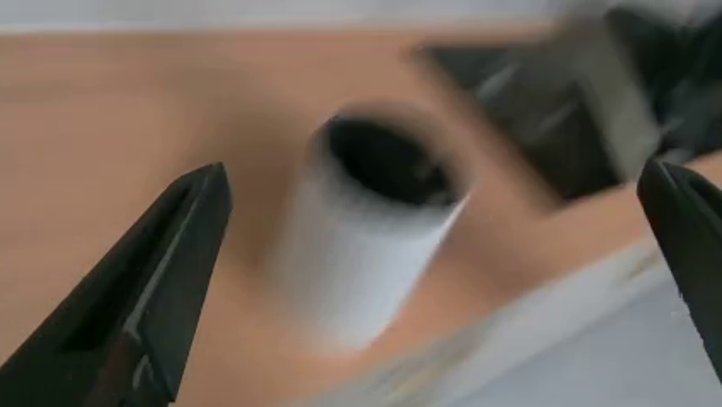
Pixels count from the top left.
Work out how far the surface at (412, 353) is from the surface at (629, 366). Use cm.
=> ~147.0cm.
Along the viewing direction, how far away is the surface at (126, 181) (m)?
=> ~0.637m.
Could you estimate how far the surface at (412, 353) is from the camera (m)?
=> ~0.591m.
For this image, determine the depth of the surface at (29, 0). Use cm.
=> ~74.4cm.
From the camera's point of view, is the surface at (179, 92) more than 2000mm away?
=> No.
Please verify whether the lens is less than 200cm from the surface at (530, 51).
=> Yes.
